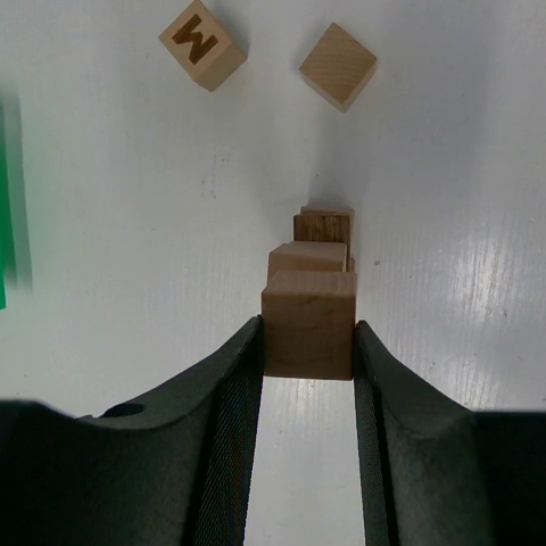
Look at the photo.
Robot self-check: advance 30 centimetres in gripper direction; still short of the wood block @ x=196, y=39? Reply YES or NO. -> NO.
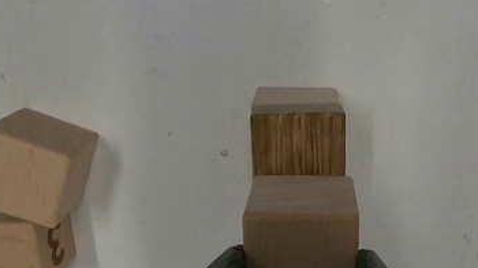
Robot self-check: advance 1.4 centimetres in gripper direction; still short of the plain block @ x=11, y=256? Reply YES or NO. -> YES.
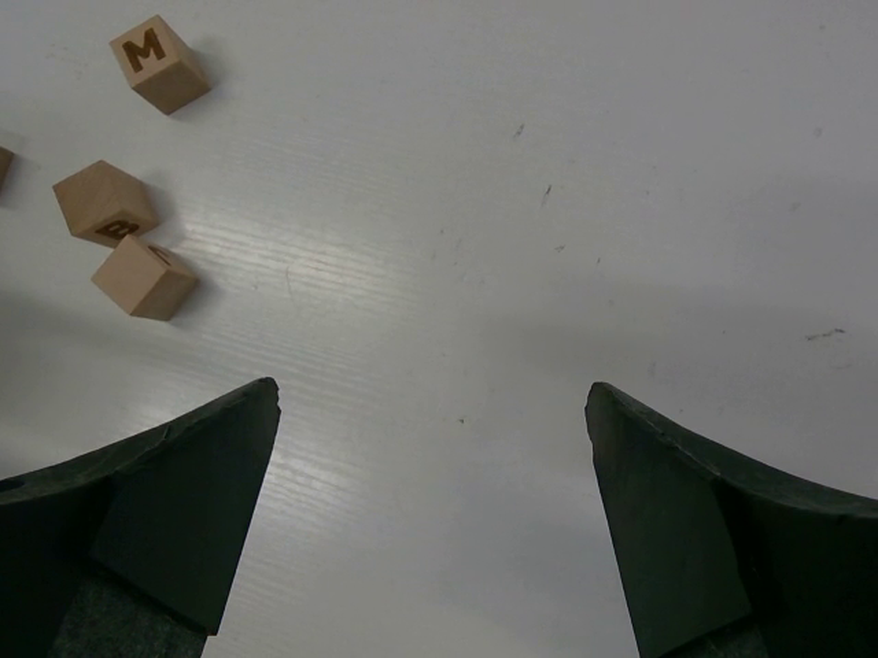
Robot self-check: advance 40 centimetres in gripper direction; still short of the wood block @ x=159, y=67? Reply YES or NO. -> NO.
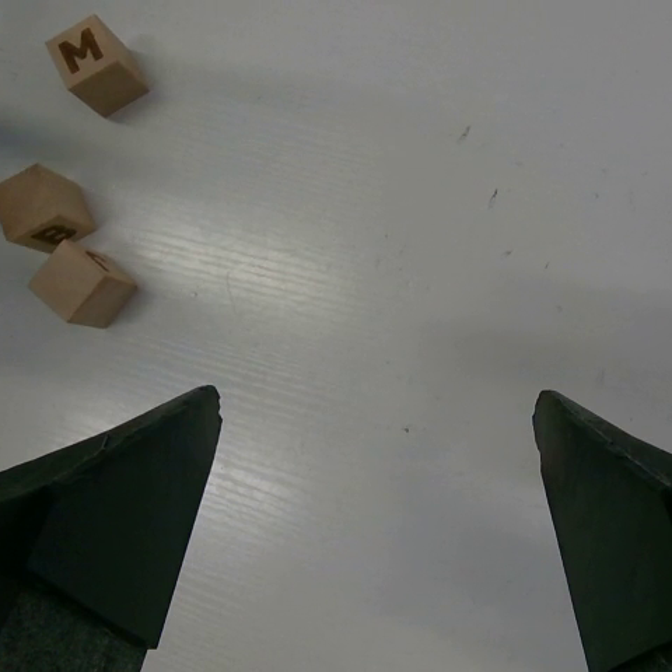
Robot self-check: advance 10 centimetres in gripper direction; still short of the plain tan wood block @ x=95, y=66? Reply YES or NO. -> YES.
